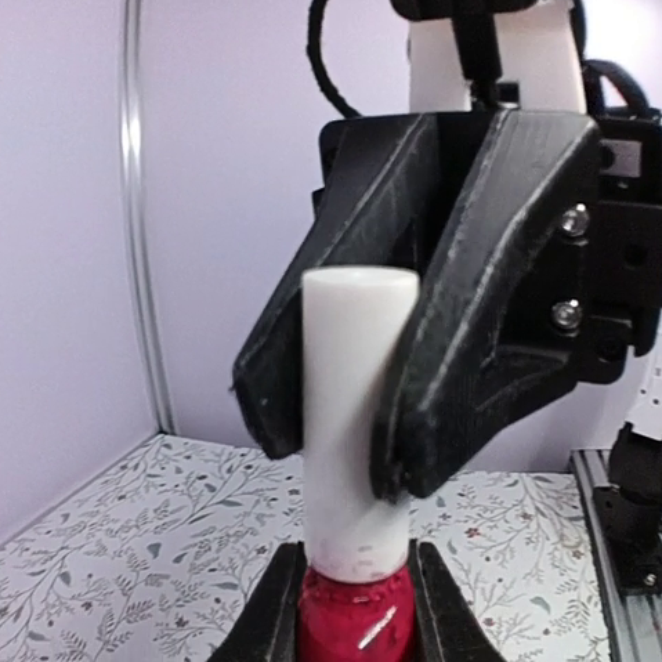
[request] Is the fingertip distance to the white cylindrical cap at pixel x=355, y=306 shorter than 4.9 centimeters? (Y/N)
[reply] N
